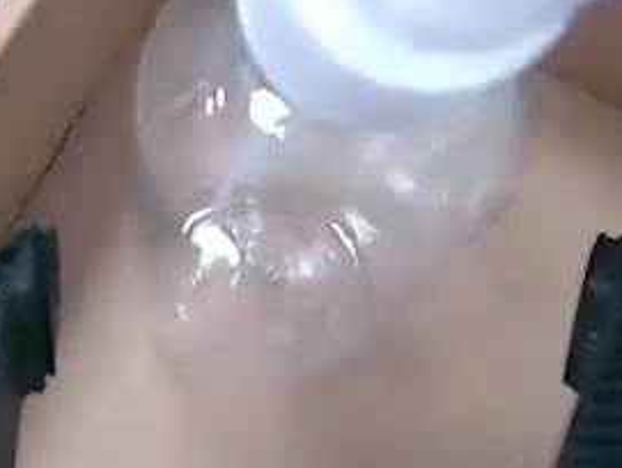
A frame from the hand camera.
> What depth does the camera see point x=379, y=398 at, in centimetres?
18.9 centimetres.
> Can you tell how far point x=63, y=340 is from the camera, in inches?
7.3 inches.
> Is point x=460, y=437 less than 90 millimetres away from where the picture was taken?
Nope.
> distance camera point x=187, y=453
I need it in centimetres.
18.3 centimetres.
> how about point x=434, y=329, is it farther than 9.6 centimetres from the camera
Yep.
